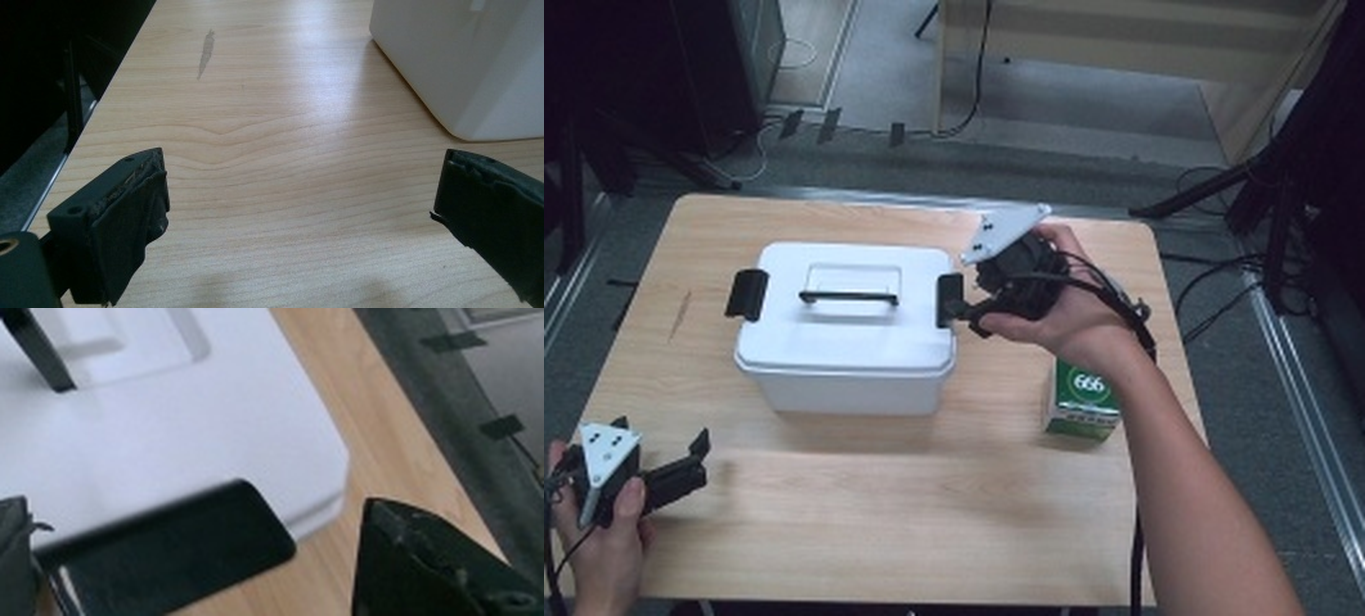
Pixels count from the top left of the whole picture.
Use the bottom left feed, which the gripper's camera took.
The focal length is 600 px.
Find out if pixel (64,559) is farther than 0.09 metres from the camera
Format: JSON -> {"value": true}
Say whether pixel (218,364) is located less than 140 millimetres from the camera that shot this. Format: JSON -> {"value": false}
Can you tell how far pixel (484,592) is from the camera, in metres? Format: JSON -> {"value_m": 0.075}
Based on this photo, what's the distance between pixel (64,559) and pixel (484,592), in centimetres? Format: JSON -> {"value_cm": 9.6}
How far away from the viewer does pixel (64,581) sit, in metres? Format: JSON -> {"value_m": 0.134}
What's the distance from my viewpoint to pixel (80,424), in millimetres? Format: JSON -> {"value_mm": 169}
